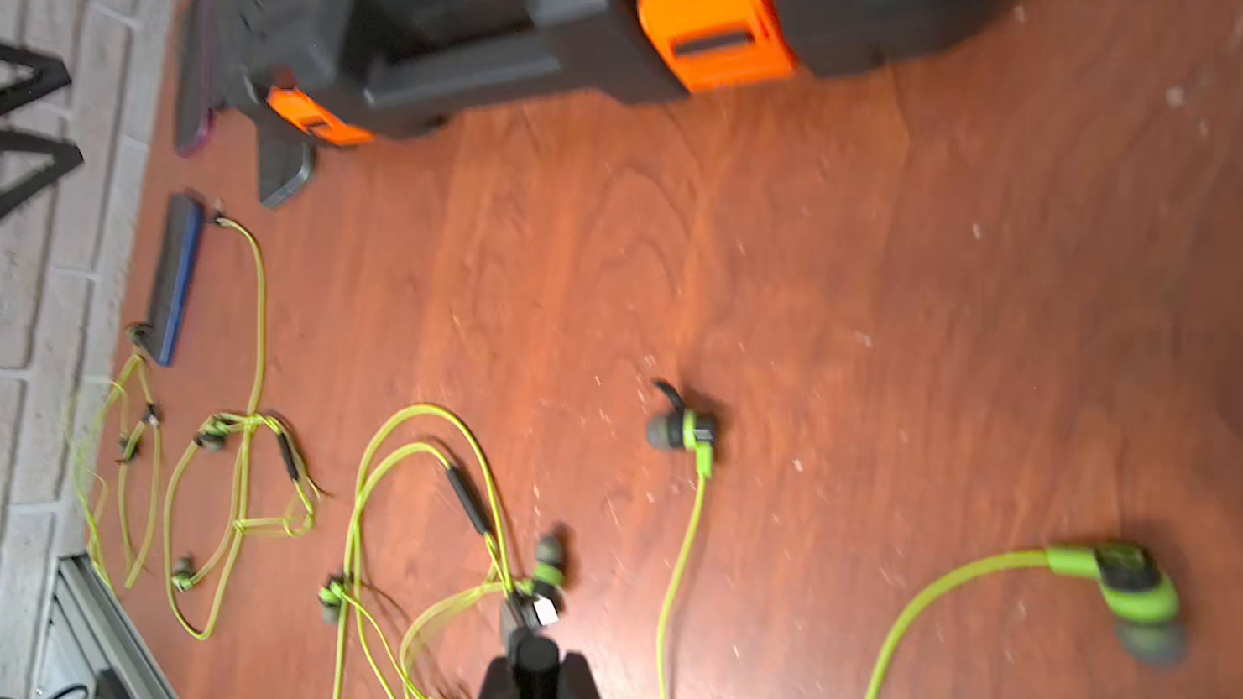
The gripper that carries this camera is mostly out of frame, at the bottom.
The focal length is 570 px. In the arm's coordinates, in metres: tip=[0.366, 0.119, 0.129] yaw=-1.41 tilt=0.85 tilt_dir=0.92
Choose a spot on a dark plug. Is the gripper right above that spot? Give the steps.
Dark plug: at (536, 693)
Going straight down, the gripper lands at: (762, 568)
Offset right in the picture: about 0.007 m, ignoring height (the point only appears left of the landing spot because of the viewpoint)
Offset up in the picture: about 0.005 m, ignoring height (the point only appears below the landing spot because of the viewpoint)
Picture right, in the arm's axes = (cos(yaw), sin(yaw)) = (cos(-1.41), sin(-1.41)) = (0.160, -0.987)
Picture up, in the arm's axes = (-sin(yaw), cos(yaw)) = (0.987, 0.160)
Move = offset right * picture right + offset up * picture up = 0.007 * (0.160, -0.987) + 0.005 * (0.987, 0.160) = (0.006, -0.006) m
New position = tip + move = (0.366, 0.119) + (0.006, -0.006) = (0.372, 0.113) m
Distance to move = sqrt(0.006^2 + (-0.006)^2) = 0.008 m
Lined up (within 0.02 m)? 0.008 < 0.02, so yes
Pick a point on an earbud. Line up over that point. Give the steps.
Earbud: at (679, 429)
Going straight down, the gripper lands at: (762, 568)
Offset right in the picture: about -0.024 m
Offset up in the picture: about 0.042 m
Picture right, in the arm's axes = (cos(yaw), sin(yaw)) = (cos(-1.41), sin(-1.41)) = (0.160, -0.987)
Picture up, in the arm's axes = (-sin(yaw), cos(yaw)) = (0.987, 0.160)
Move = offset right * picture right + offset up * picture up = -0.024 * (0.160, -0.987) + 0.042 * (0.987, 0.160) = (0.038, 0.030) m
New position = tip + move = (0.366, 0.119) + (0.038, 0.030) = (0.404, 0.149) m
Distance to move = sqrt(0.038^2 + 0.030^2) = 0.048 m
Lined up to begin with (within 0.02 m)? 0.048 >= 0.02, so no
